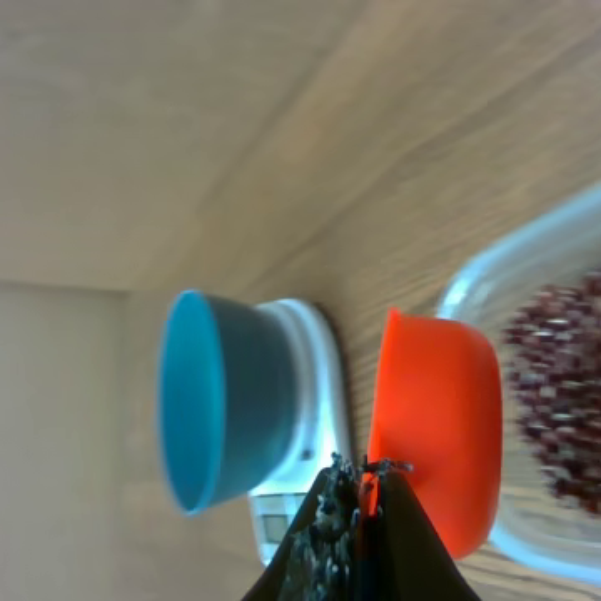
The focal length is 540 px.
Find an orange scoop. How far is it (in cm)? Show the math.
Pixel: (438, 411)
Opposite edges: (372, 427), (500, 443)
Apparent span = sqrt((500 - 372)**2 + (443 - 427)**2) = 129 px
Real span ~ 3.0 cm
Distance = focal length * real span / apparent span = 540 * 3.0 / 129 = 12.6 cm
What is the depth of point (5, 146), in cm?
57.7
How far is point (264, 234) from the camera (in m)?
0.567
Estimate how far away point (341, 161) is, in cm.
44.6
